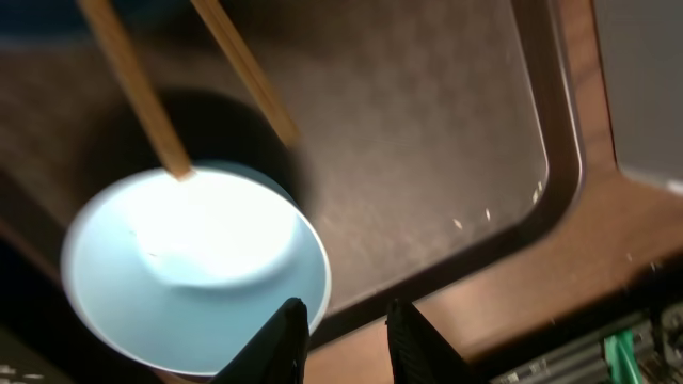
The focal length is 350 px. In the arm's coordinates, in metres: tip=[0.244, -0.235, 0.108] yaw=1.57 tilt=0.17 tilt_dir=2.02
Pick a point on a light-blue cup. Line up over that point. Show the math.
Light-blue cup: at (174, 315)
Spot straight below the gripper: (312, 177)
Offset right in the image: about -0.084 m
Offset up in the image: about -0.076 m
Image right, in the arm's axes = (cos(yaw), sin(yaw)) = (cos(1.57), sin(1.57)) = (0.001, 1.000)
Image up, in the arm's axes = (-sin(yaw), cos(yaw)) = (-1.000, 0.001)
Move = offset right * image right + offset up * image up = -0.084 * (0.001, 1.000) + (-0.076) * (-1.000, 0.001) = (0.076, -0.084) m
New position = tip + move = (0.244, -0.235) + (0.076, -0.084) = (0.320, -0.319) m
Length of the move = sqrt(0.076^2 + (-0.084)^2) = 0.113 m
Lined up before the move (within 0.02 m)? 0.113 >= 0.02, so no
